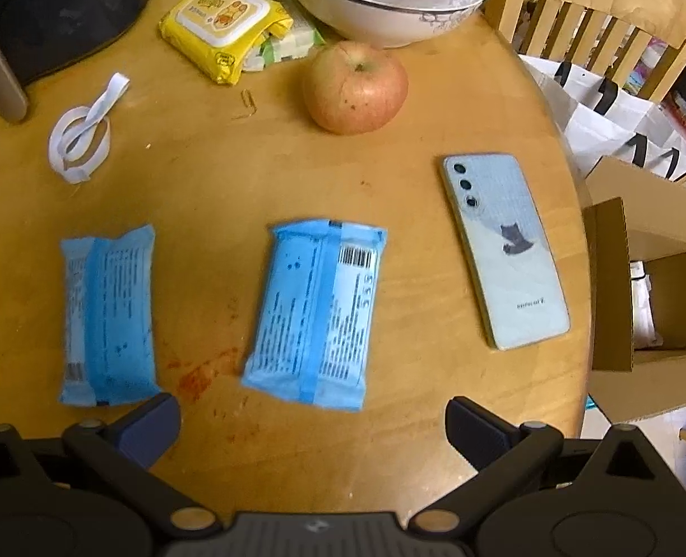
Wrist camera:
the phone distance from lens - 0.30 m
